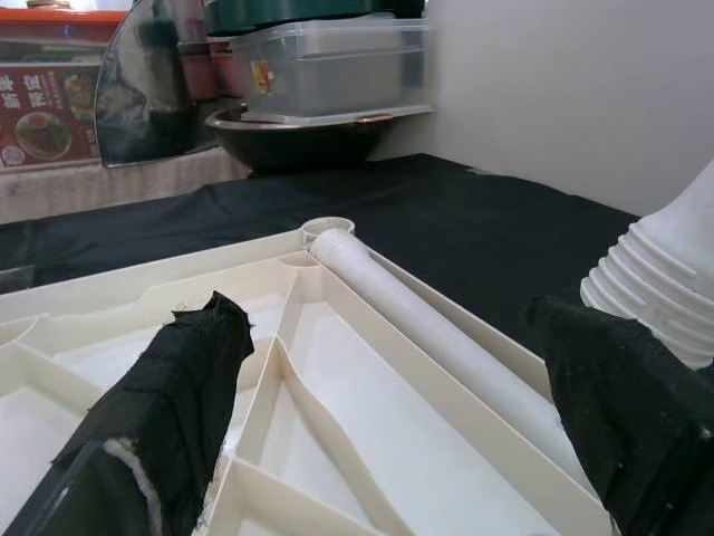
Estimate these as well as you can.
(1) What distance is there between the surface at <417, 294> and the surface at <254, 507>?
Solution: approx. 0.194m
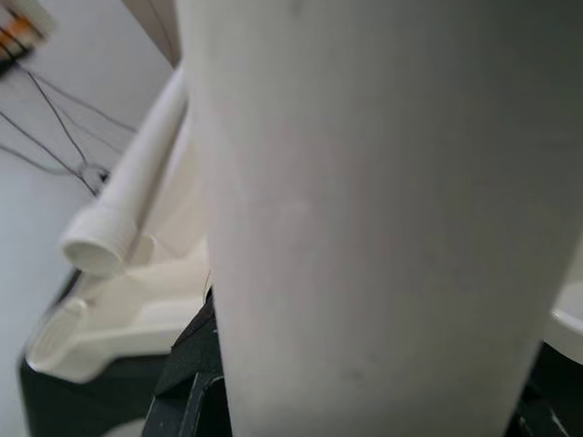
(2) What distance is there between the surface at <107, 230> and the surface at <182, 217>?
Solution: approx. 0.059m
